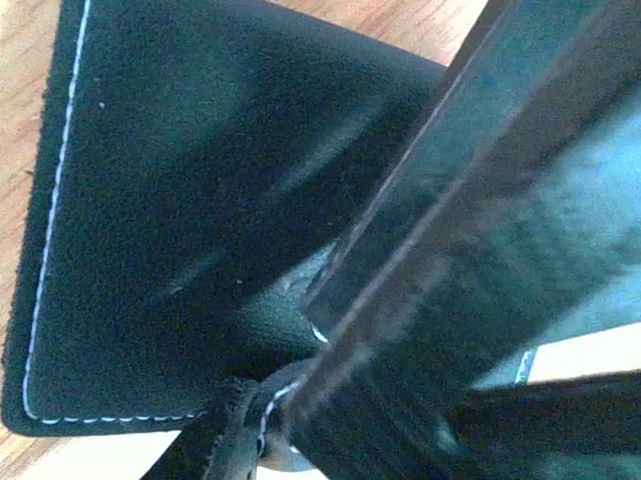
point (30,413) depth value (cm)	8.5
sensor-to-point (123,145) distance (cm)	8.2
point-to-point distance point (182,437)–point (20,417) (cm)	3.4
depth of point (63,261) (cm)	8.1
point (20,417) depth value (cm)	8.4
